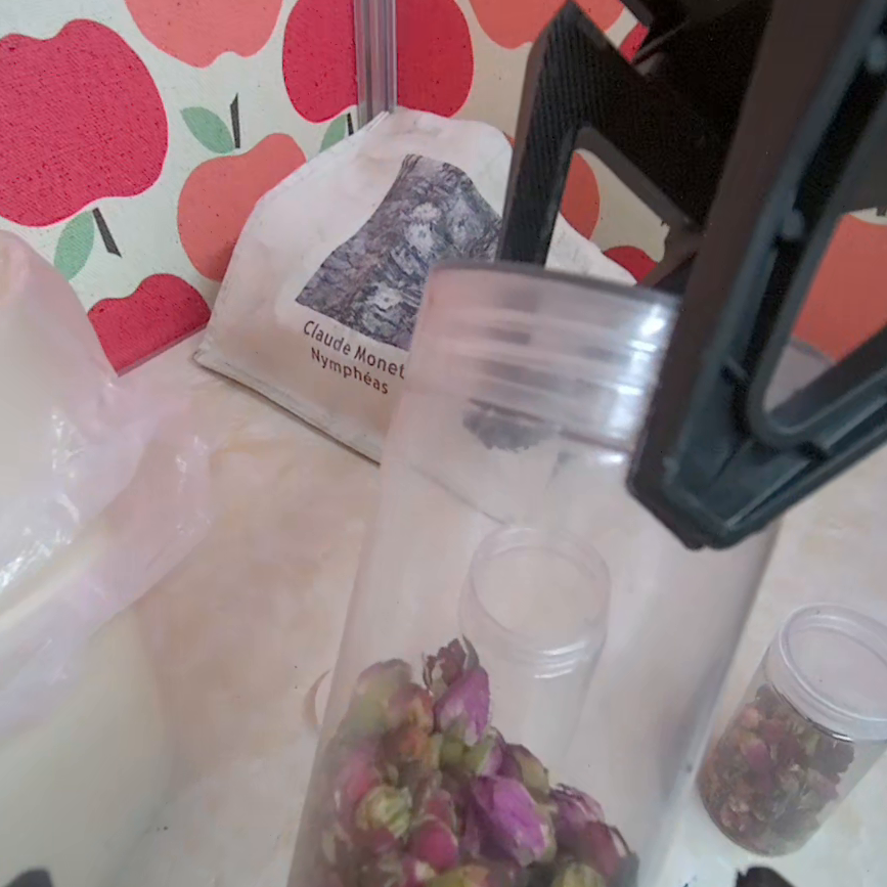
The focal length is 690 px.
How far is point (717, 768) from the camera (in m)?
0.34
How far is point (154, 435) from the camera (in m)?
0.23
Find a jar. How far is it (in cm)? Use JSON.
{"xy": [832, 696], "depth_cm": 27.2}
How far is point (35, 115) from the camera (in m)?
0.56
